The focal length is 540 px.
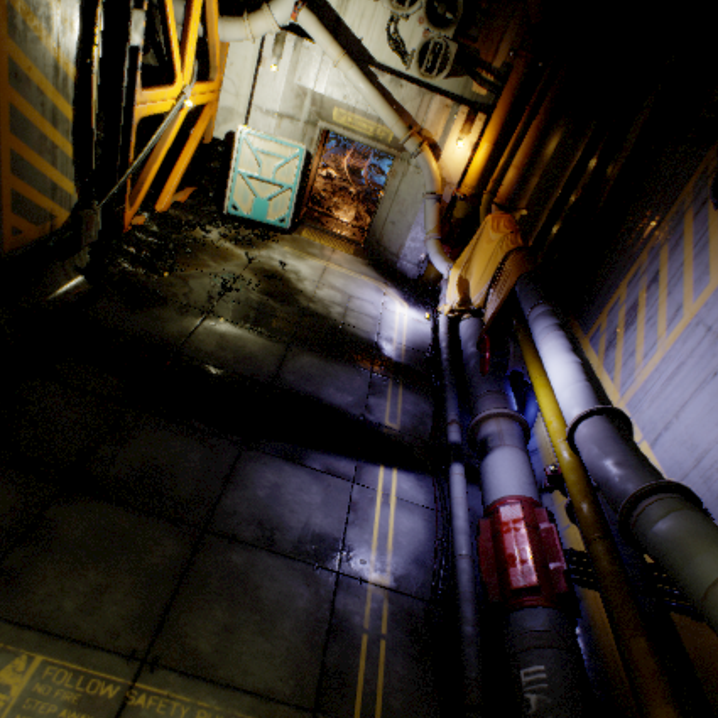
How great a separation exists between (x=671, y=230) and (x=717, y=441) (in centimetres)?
355

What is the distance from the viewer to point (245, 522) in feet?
19.0

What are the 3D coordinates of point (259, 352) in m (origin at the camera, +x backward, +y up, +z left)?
(-8.90, 0.07, 1.65)

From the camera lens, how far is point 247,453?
676 cm

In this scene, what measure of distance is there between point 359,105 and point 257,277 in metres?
4.88

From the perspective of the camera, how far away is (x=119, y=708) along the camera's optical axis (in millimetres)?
3856

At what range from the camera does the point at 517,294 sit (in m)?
9.16

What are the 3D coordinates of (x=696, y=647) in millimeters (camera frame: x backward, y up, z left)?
(-4561, -2550, -2964)

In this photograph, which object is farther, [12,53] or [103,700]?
[12,53]

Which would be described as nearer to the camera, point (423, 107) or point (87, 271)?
point (87, 271)

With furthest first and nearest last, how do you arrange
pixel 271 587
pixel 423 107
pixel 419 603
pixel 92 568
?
pixel 423 107
pixel 419 603
pixel 271 587
pixel 92 568

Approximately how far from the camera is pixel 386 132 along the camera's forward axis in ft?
44.1

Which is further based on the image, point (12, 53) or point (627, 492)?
point (12, 53)

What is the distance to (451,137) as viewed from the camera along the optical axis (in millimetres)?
12999

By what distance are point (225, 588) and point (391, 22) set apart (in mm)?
12129

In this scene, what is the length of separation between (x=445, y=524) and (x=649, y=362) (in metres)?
3.31

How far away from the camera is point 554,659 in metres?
4.69

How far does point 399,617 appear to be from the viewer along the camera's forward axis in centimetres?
542

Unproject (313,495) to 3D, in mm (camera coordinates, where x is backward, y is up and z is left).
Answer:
(-6514, -1710, 570)

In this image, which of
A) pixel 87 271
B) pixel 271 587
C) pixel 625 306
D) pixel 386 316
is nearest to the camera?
pixel 271 587

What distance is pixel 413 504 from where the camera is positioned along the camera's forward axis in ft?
23.0

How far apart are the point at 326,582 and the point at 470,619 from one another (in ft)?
5.02

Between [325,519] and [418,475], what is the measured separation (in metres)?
1.83
